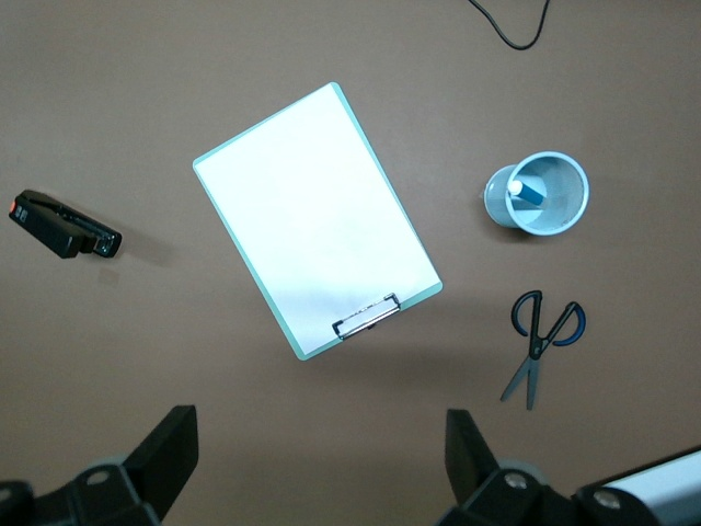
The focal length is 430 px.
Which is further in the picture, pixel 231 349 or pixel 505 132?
pixel 231 349

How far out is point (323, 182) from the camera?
0.561 m

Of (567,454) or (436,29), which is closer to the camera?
(436,29)

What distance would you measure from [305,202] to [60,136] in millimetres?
349

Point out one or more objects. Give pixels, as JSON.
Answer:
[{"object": "light-blue mesh cup", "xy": [537, 194]}]

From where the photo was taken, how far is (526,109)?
1.781 feet

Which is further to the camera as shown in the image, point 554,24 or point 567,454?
point 567,454

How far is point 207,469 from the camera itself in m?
0.605

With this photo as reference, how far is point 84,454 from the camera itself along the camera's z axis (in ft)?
2.010

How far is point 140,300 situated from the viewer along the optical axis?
0.589 metres

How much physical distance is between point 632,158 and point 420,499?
0.540 meters

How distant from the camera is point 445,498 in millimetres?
590

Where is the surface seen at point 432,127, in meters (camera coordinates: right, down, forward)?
(0.103, -0.178, 0.551)

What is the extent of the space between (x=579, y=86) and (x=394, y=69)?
23.7 centimetres

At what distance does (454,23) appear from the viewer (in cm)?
53.8

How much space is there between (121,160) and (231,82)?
185 millimetres

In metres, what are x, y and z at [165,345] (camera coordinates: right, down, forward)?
(-0.263, 0.114, 0.593)

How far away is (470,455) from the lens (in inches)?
4.63
